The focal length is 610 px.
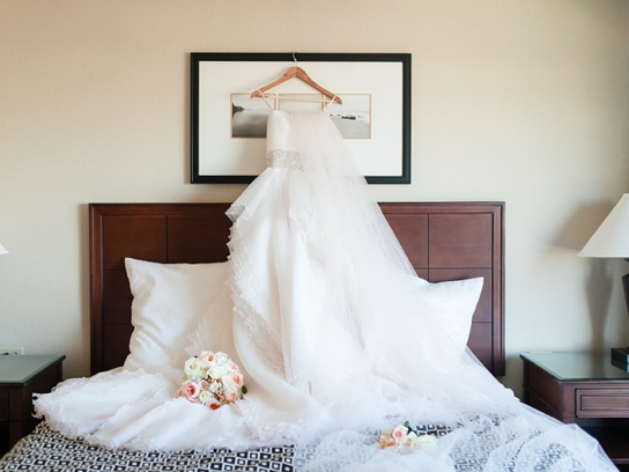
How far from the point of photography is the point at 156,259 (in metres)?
3.00

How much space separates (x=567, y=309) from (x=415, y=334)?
3.51 ft

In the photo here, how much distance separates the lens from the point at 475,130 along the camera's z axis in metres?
3.04

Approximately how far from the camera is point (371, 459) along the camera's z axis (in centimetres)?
178

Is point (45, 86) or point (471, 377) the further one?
point (45, 86)

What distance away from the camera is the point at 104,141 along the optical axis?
3004 millimetres

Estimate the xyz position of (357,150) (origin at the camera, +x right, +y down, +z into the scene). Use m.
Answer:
(0.22, -0.42, 3.02)

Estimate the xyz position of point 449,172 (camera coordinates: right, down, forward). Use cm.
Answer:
(68, -32, 305)

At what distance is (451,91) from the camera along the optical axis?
304cm

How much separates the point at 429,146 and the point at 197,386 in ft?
5.34

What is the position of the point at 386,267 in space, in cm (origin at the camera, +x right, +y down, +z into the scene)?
(30, 13, 254)

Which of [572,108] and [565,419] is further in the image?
[572,108]

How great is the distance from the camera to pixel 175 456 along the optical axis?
192 centimetres

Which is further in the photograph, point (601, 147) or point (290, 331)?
point (601, 147)

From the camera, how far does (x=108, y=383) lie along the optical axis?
2353 millimetres

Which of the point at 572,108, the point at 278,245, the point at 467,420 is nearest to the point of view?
the point at 467,420

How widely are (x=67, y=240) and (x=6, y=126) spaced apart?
636 mm

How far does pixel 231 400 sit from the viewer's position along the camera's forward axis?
2.28 metres

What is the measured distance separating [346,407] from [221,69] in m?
1.74

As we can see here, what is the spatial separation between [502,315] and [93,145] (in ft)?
7.24

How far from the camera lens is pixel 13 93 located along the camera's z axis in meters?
2.99

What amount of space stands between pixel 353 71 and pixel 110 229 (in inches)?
56.5

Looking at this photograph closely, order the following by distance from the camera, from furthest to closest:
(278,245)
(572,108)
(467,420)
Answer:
(572,108) → (278,245) → (467,420)
